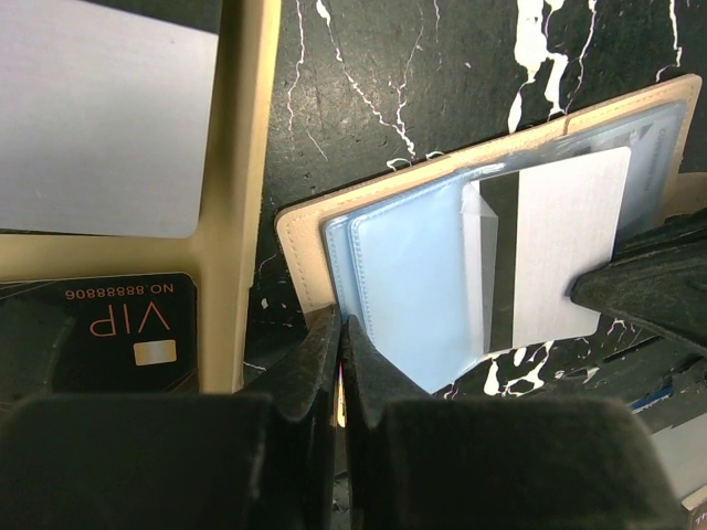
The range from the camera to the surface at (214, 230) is 10.4 cm.
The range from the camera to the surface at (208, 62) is 6.7 cm.
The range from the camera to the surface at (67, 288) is 10.4 cm.
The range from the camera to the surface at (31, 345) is 10.8 cm.
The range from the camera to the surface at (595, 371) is 24.8 cm.
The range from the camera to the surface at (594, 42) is 13.2 cm.
